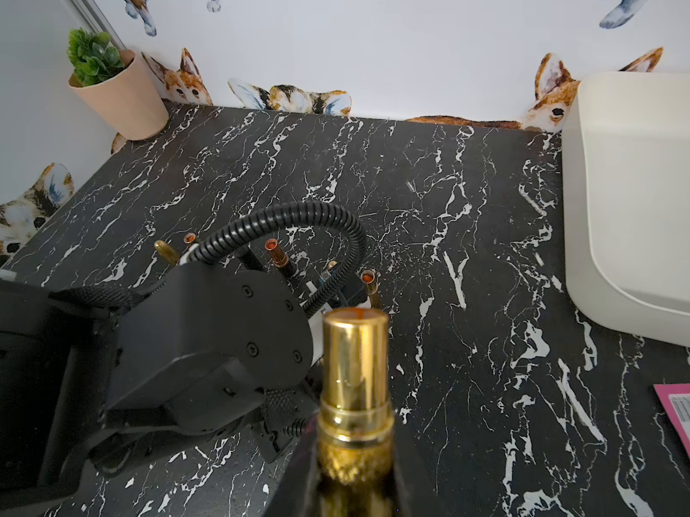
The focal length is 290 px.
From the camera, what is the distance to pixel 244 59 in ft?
2.04

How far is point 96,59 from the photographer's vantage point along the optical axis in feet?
1.85

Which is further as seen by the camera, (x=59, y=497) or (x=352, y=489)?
(x=59, y=497)

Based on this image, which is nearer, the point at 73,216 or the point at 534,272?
the point at 534,272

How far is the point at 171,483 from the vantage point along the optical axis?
0.31 m

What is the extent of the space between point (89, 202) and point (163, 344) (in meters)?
0.66

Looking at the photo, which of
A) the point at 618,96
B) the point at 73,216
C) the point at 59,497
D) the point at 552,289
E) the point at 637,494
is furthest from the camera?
the point at 73,216

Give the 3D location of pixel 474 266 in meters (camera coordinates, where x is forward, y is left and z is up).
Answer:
(0.375, -0.171, -0.011)

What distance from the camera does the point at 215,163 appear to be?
584 millimetres

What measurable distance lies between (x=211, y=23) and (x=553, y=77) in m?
0.63

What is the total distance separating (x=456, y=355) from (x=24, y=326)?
0.33 m

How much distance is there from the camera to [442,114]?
544mm

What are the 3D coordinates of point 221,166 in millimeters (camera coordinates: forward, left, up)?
(575, 237, 164)

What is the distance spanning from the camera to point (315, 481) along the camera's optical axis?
0.07 m

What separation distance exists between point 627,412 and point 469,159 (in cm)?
36.3

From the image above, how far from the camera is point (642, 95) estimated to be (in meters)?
0.40

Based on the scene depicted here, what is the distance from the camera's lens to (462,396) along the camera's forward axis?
0.30m
